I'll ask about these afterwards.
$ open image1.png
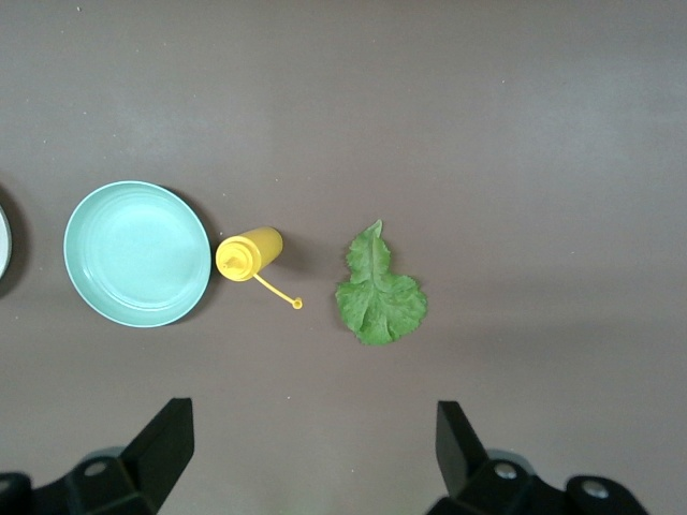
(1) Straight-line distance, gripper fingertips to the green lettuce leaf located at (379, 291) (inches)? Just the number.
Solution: 15.7
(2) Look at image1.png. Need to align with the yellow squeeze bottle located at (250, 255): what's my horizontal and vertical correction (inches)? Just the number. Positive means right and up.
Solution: [-3.3, +1.4]
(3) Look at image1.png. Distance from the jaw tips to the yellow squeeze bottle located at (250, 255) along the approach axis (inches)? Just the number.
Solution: 10.3
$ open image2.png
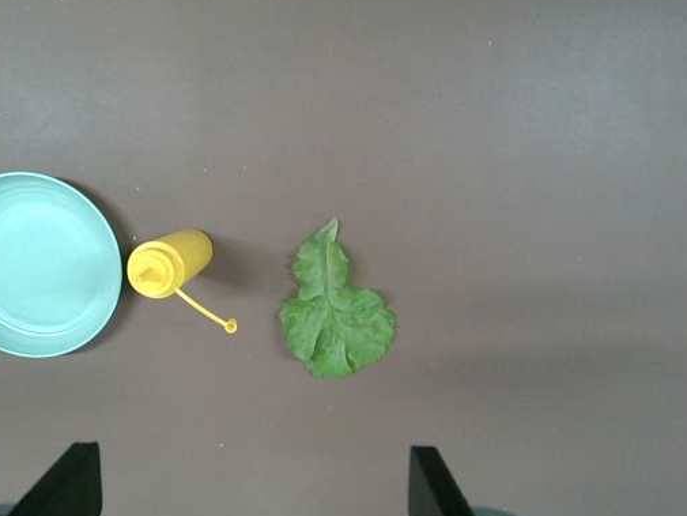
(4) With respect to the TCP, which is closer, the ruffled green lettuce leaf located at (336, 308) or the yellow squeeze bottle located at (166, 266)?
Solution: yellow squeeze bottle
